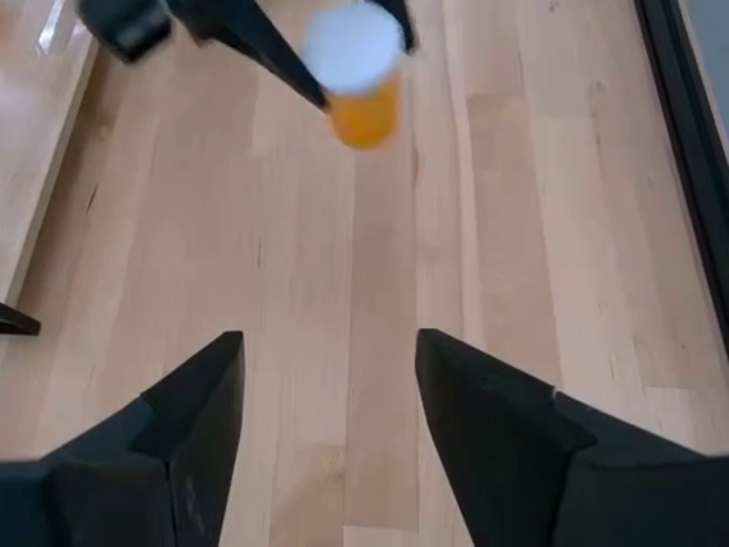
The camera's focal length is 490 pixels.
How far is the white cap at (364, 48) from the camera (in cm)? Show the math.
Real size ≈ 4.5 cm
Edges: (306, 48), (403, 48)
Size in the image = 403 − 306 = 97 px
Depth = focal length × real size ÷ size in the image = 490 × 4.5 ÷ 97 = 22.7 cm
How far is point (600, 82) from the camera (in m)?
0.406
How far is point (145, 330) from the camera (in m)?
0.392
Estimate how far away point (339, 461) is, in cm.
32.9
